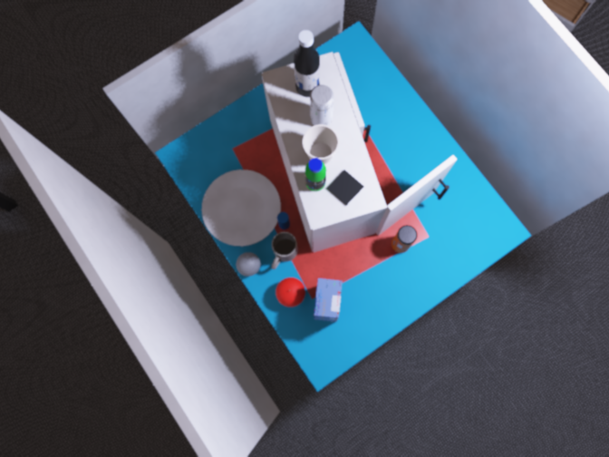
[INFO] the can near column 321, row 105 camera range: 1.31 m
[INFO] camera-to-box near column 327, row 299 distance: 1.50 m
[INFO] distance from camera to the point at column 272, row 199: 1.70 m
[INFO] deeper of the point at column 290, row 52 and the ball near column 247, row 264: The point at column 290, row 52
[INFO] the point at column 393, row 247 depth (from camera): 1.65 m
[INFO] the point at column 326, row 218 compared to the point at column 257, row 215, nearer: The point at column 326, row 218
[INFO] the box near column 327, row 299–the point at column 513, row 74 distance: 0.72 m
